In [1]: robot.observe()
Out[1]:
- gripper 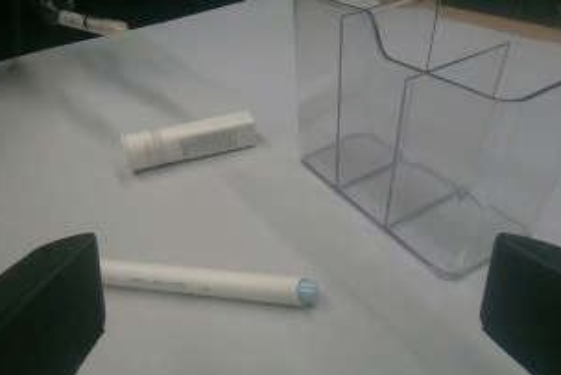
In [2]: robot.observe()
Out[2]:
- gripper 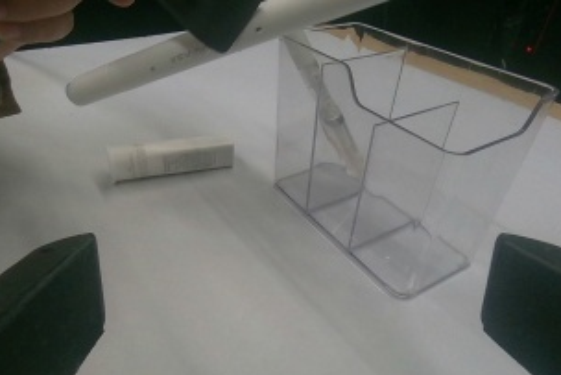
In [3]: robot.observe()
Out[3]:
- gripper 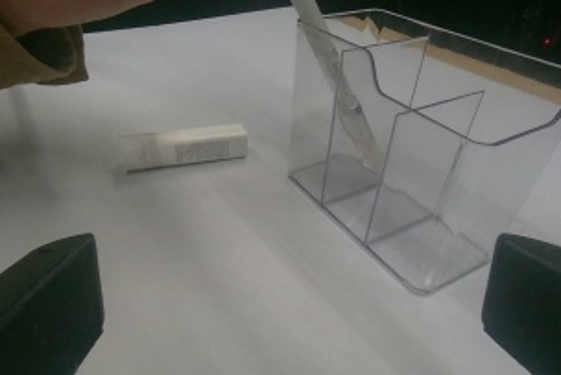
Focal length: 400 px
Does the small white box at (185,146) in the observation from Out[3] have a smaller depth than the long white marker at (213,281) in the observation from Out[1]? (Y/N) N
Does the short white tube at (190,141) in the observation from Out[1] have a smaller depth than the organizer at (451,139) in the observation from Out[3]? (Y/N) N
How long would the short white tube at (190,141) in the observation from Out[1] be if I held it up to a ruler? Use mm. 87
